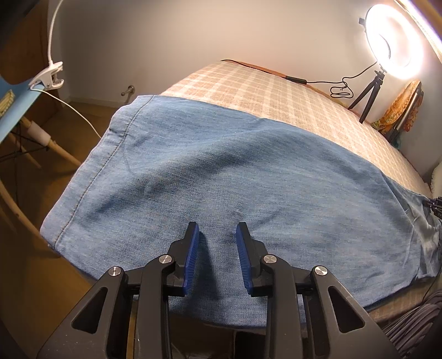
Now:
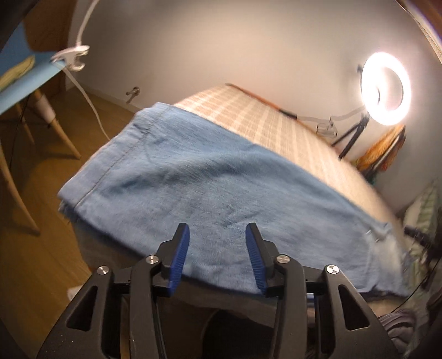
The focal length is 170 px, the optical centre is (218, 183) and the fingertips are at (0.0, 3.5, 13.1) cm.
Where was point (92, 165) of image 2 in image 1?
[68, 191]
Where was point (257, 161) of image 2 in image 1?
[267, 141]
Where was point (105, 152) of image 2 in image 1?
[81, 171]
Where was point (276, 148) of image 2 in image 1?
[290, 119]
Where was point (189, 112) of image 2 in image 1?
[177, 97]
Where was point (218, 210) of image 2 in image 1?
[221, 222]
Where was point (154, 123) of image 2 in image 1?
[132, 121]
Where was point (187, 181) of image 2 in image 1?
[175, 188]
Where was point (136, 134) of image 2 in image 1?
[113, 139]
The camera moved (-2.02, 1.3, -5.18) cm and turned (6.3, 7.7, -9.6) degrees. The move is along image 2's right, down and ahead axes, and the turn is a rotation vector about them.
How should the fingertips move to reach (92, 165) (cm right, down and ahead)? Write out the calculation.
Match in image 1: (68, 191)
Lens distortion: too large to triangulate
Estimated depth: about 14.6 cm
Right of the camera: about -13.7 cm
Down from the camera: about -1.9 cm
Offset = (right, down, depth) - fingertips = (-13.7, -1.9, 14.6) - (0.0, 3.5, 13.1) = (-13.7, -5.4, 1.5) cm
Between the fingers? no
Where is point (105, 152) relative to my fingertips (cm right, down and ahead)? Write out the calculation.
Match in image 1: (81, 171)
Lens distortion: too large to triangulate
Estimated depth: about 16.5 cm
Right of the camera: about -13.3 cm
Down from the camera: about -3.6 cm
Offset = (right, down, depth) - fingertips = (-13.3, -3.6, 16.5) - (0.0, 3.5, 13.1) = (-13.3, -7.1, 3.4) cm
Between the fingers? no
